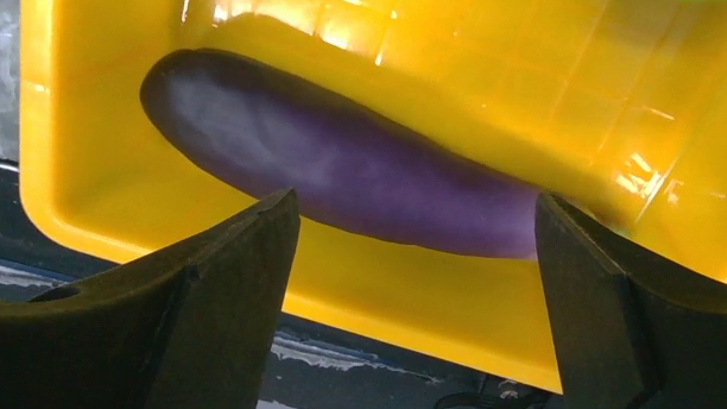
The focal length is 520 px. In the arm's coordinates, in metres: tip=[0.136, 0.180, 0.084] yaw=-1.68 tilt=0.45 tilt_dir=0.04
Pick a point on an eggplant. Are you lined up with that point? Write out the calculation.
Eggplant: pixel (271, 133)
Going straight down, the gripper lands at: (438, 108)
Error right in the picture ≈ -0.055 m
Error up in the picture ≈ 0.006 m (measured parallel to the ground, though from here the point appears below the landing spot)
Picture right, in the arm's axes = (cos(yaw), sin(yaw)) = (cos(-1.68), sin(-1.68)) = (-0.109, -0.994)
Picture up, in the arm's axes = (-sin(yaw), cos(yaw)) = (0.994, -0.109)
Move = error right × picture right + error up × picture up = -0.055 × (-0.109, -0.994) + 0.006 × (0.994, -0.109) = (0.012, 0.054) m
Goal = tip + move = (0.136, 0.180) + (0.012, 0.054) = (0.148, 0.234) m
Distance to move = √(0.012² + 0.054²) = 0.055 m
Lined up (within 0.02 m)? 0.055 ≥ 0.02, so no
